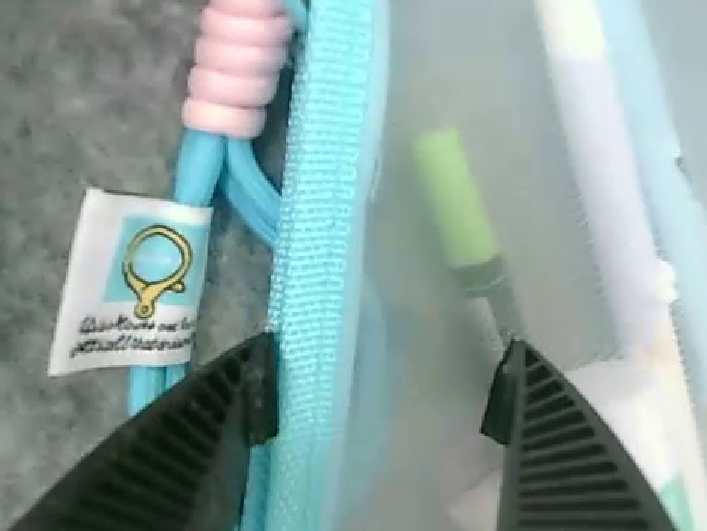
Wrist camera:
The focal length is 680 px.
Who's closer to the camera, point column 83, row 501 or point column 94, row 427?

Point column 83, row 501

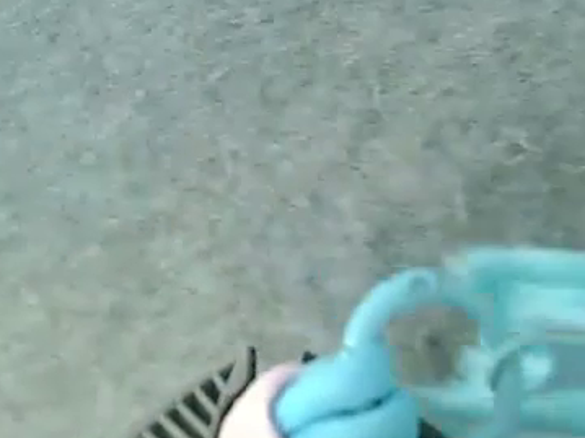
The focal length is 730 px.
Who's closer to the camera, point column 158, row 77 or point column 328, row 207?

Point column 328, row 207

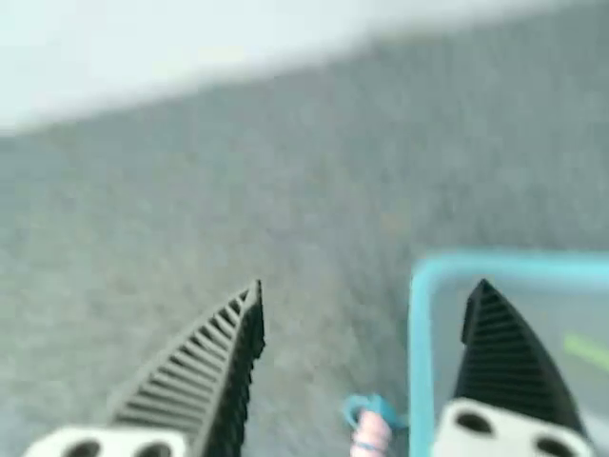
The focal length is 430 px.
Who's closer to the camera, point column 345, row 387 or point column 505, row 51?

Point column 345, row 387

